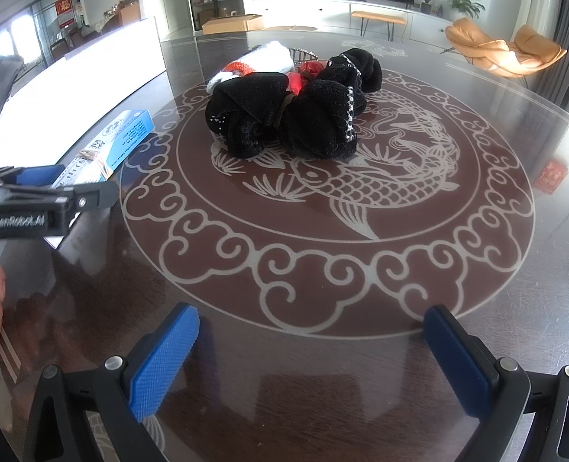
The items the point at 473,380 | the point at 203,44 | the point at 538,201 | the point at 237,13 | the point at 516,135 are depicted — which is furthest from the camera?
the point at 237,13

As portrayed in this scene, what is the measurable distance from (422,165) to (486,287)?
99mm

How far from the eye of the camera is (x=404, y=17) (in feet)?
5.668

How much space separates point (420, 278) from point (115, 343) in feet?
0.537

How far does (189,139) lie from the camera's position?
209mm

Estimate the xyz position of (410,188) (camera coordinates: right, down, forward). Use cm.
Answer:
(8.2, -2.8, 15.9)

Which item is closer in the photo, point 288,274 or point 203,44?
point 288,274

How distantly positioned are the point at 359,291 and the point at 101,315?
0.469 feet

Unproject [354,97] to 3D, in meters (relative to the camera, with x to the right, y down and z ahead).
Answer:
(0.053, -0.106, 0.187)

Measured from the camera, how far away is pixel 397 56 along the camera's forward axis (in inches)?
13.21

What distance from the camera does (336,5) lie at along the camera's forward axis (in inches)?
75.20

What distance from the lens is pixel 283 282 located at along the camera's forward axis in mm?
128

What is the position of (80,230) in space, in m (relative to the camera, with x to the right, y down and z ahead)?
(-0.157, 0.000, 0.161)

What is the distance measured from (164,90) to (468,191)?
35.9cm

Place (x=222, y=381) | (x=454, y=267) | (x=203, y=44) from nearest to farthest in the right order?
(x=222, y=381)
(x=454, y=267)
(x=203, y=44)

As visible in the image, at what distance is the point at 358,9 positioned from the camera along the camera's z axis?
186.3 cm

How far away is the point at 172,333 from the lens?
0.090 meters

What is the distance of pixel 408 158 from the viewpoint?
0.176 m

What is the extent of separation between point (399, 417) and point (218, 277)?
10.9 centimetres

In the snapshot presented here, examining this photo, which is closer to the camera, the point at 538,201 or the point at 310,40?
the point at 538,201

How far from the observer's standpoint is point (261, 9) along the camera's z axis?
86.87 inches

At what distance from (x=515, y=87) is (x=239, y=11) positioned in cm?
317.7

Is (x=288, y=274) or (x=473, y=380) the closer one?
(x=473, y=380)
